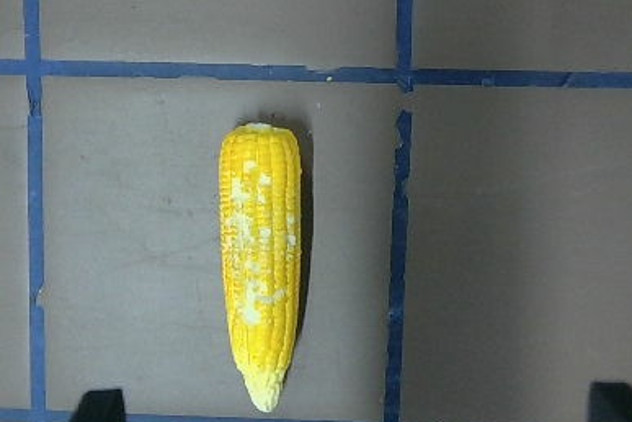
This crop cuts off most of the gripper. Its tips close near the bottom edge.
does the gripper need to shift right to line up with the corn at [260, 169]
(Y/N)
N
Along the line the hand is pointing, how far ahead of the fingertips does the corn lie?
roughly 13.4 in
